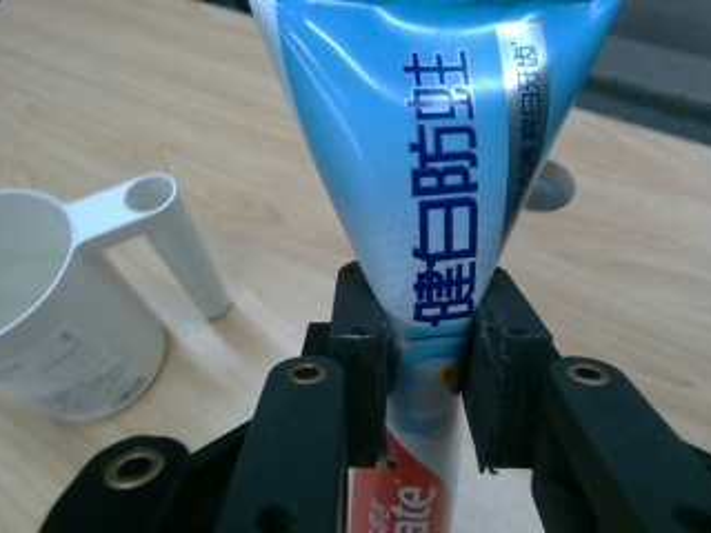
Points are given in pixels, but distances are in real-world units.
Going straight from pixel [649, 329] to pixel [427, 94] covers 24.2 cm.
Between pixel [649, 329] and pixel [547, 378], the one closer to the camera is pixel [547, 378].
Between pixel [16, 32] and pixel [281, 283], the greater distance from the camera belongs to pixel [16, 32].
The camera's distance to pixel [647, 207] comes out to 29.4 cm.
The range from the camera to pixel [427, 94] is 6.8 cm.
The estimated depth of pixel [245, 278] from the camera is 28.9 cm.
